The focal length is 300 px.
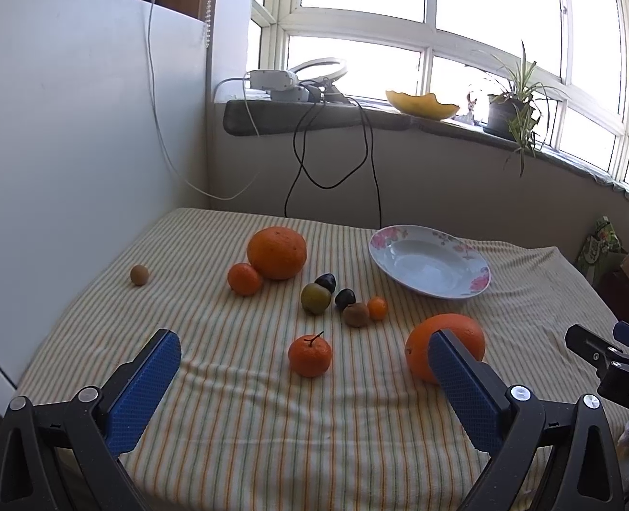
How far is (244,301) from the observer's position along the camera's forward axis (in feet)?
1.052

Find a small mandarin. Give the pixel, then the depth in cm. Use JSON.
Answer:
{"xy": [244, 278], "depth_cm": 31.6}

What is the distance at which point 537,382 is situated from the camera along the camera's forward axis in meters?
0.223

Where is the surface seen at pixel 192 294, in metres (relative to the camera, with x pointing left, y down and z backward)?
(0.139, 0.045, -0.313)

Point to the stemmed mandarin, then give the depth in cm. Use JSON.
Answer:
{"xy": [309, 355], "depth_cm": 22.7}

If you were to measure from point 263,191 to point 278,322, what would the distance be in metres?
0.438

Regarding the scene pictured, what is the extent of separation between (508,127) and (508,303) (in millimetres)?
501

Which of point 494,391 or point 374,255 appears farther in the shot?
point 374,255

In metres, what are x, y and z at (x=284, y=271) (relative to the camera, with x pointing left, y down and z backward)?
(0.035, 0.018, -0.340)

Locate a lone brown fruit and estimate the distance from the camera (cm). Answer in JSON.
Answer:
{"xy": [140, 275], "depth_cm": 31.3}

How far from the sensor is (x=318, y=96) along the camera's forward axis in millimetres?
618

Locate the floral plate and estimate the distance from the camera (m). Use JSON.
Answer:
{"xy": [478, 280], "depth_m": 0.342}

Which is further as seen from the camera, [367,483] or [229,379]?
[229,379]

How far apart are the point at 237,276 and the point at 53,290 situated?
0.735ft

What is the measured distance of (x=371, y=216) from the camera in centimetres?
68.3

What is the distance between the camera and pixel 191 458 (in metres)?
0.158

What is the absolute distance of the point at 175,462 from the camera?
0.152m

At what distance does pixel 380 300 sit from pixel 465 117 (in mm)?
1187

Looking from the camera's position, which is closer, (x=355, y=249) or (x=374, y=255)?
(x=374, y=255)

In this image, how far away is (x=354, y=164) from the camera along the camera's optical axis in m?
0.620

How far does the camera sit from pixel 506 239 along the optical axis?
27.02 inches
